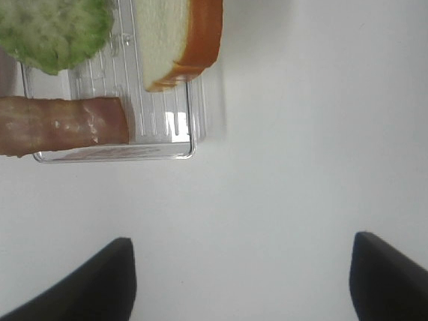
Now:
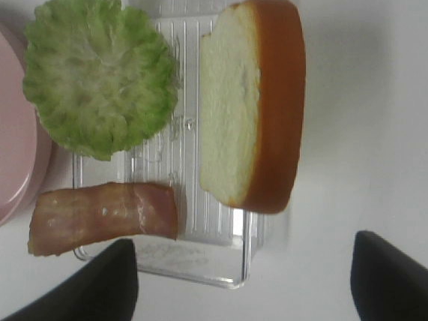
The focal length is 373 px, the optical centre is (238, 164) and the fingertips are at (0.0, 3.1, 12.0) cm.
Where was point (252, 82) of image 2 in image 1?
out of view
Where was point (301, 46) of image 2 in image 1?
out of view
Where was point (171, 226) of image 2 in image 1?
[122, 132]
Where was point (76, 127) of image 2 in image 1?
[22, 42]
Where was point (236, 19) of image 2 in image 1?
out of view
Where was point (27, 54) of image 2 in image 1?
out of view
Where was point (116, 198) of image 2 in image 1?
[66, 114]
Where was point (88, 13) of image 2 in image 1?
out of view
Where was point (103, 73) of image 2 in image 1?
out of view
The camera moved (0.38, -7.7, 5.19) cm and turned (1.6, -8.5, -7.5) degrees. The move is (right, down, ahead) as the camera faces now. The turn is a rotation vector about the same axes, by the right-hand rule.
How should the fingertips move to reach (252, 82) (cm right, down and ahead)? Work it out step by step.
In image 1: out of view, so can't triangulate
Depth ≈ 16.0 cm
Right of the camera = (x - centre x) · depth / focal length = (252 - 238) · 16.0 / 373 = 0.6 cm
Down from the camera = (y - centre y) · depth / focal length = (82 - 164) · 16.0 / 373 = -3.5 cm
Offset = (right, down, depth) - fingertips = (0.6, -3.5, 16.0) - (0.0, 3.1, 12.0) = (0.6, -6.6, 4.0) cm
Is that point where the fingertips would close? no
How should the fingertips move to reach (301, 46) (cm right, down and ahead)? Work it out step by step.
In image 1: out of view, so can't triangulate
Depth ≈ 15.8 cm
Right of the camera = (x - centre x) · depth / focal length = (301 - 238) · 15.8 / 373 = 2.7 cm
Down from the camera = (y - centre y) · depth / focal length = (46 - 164) · 15.8 / 373 = -5.0 cm
Offset = (right, down, depth) - fingertips = (2.7, -5.0, 15.8) - (0.0, 3.1, 12.0) = (2.7, -8.1, 3.8) cm
Is that point where the fingertips would close? no
